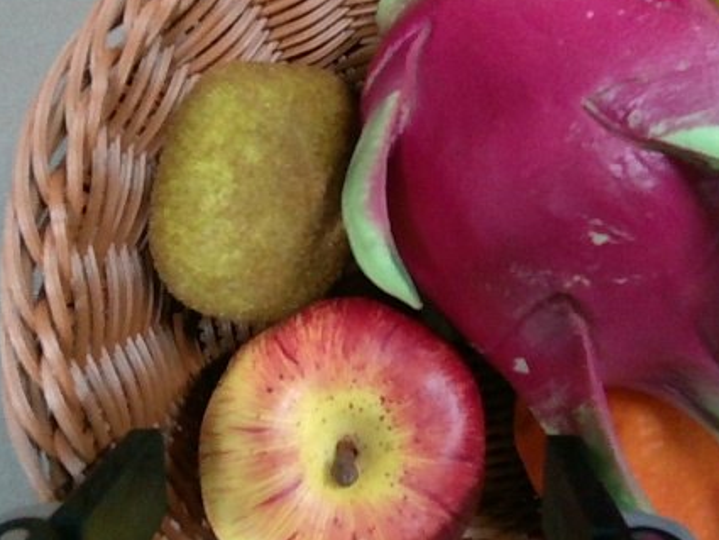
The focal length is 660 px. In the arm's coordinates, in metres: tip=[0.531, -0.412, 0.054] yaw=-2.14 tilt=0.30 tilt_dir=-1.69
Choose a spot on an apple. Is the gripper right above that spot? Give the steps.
Apple: pixel (342, 451)
Going straight down, the gripper lands at: (355, 473)
Gap right in the image ≈ -0.006 m
Gap up in the image ≈ 0.011 m
Image right, in the arm's axes = (cos(yaw), sin(yaw)) = (cos(-2.14), sin(-2.14)) = (-0.539, -0.842)
Image up, in the arm's axes = (-sin(yaw), cos(yaw)) = (0.842, -0.539)
Move = gap right × image right + gap up × image up = -0.006 × (-0.539, -0.842) + 0.011 × (0.842, -0.539) = (0.012, -0.001) m
Goal = tip + move = (0.531, -0.412) + (0.012, -0.001) = (0.543, -0.413) m
Distance to move = √(0.012² + (-0.001)²) = 0.012 m
Lined up (within 0.02 m)? 0.012 < 0.02, so yes
